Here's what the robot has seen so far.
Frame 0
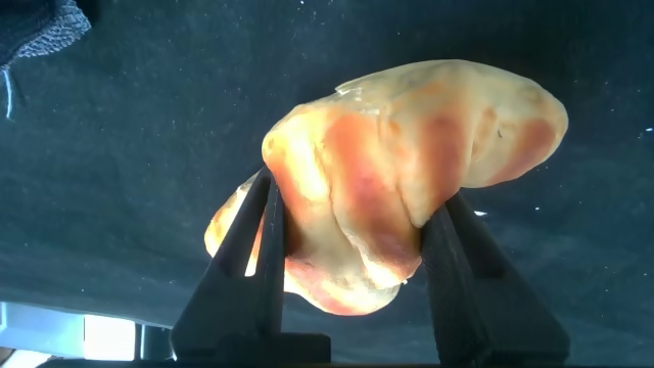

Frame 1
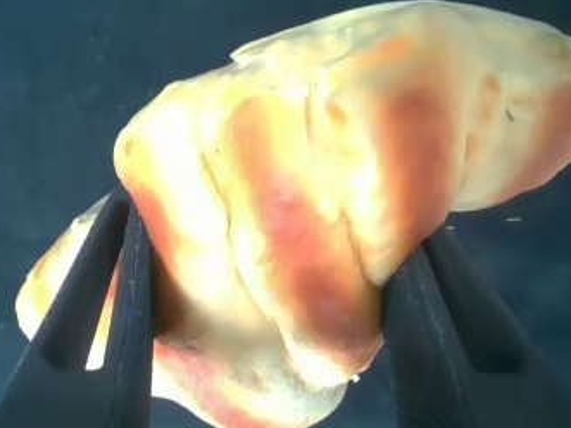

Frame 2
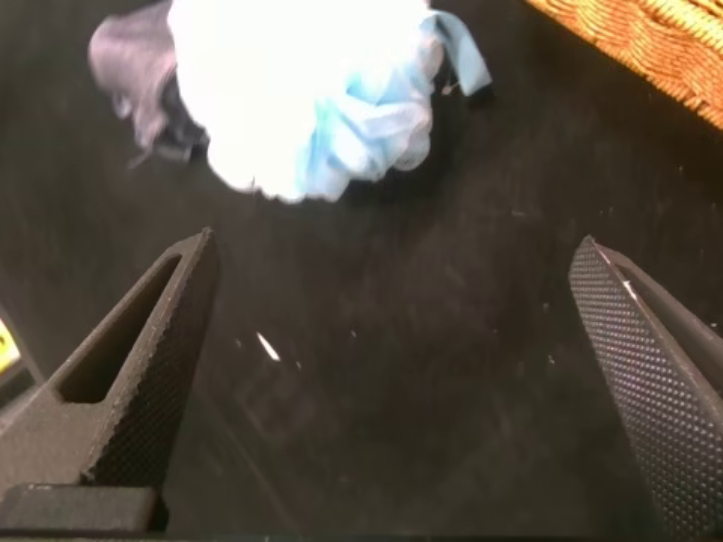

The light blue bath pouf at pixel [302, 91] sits 231 mm from the camera.
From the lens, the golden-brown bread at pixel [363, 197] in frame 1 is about 102 mm away.
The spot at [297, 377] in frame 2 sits 324 mm from the camera.
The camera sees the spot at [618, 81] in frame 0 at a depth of 96 mm.
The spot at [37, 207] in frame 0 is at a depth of 171 mm.
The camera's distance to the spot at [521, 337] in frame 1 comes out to 97 mm.
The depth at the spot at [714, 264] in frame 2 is 237 mm.
